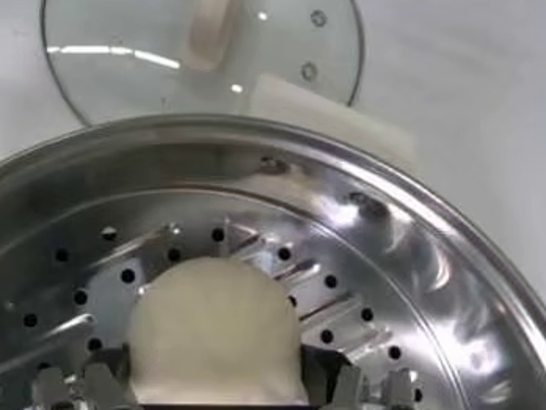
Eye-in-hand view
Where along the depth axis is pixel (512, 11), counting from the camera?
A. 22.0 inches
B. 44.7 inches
A.
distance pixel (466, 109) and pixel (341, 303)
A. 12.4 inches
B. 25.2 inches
A.
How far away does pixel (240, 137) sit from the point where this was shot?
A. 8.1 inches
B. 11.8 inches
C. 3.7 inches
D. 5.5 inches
A.
